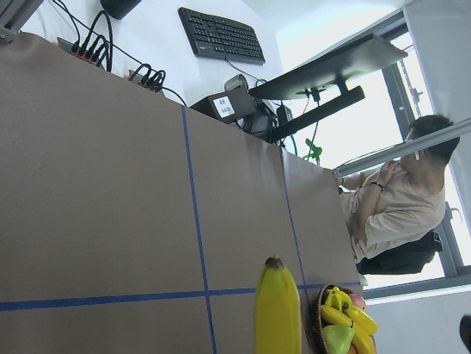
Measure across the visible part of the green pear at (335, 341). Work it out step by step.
Real size ≈ 6.0 cm
Endpoints: (325, 341), (351, 341)
Size in the image = 351 - 325 = 26 px
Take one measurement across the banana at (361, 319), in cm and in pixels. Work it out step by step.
Real size ≈ 10.2 cm
Endpoints: (346, 306), (375, 331)
Size in the image = √((375 - 346)² + (331 - 306)²) = 38 px
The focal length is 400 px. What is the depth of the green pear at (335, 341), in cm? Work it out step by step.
Depth = focal length · real size / size in the image = 400 · 6.0 / 26 = 92.3 cm
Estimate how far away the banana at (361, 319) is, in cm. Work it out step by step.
Depth = focal length · real size / size in the image = 400 · 10.2 / 38 = 107.4 cm
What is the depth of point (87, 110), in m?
0.652
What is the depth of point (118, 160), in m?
0.673
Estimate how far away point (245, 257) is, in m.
0.874
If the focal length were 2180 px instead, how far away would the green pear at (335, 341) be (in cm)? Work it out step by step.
Depth = focal length · real size / size in the image = 2180 · 6.0 / 26 = 503.1 cm
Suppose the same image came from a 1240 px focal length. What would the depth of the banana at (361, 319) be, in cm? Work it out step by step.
Depth = focal length · real size / size in the image = 1240 · 10.2 / 38 = 332.8 cm
